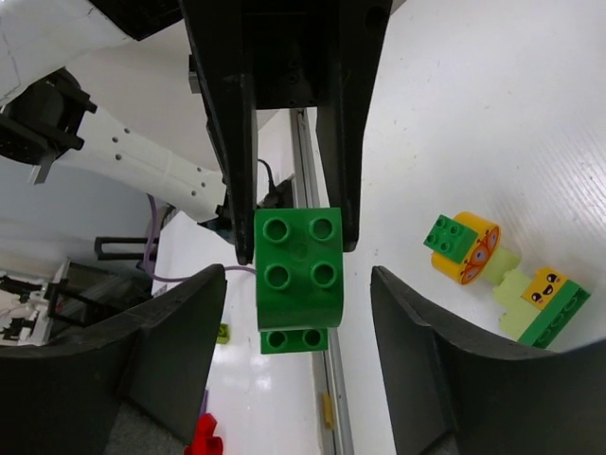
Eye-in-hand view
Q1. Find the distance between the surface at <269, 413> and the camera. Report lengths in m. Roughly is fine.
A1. 0.52 m or so.

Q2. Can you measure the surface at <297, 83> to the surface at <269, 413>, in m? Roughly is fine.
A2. I'd say 0.48 m.

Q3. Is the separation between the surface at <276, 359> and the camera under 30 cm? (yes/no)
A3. No

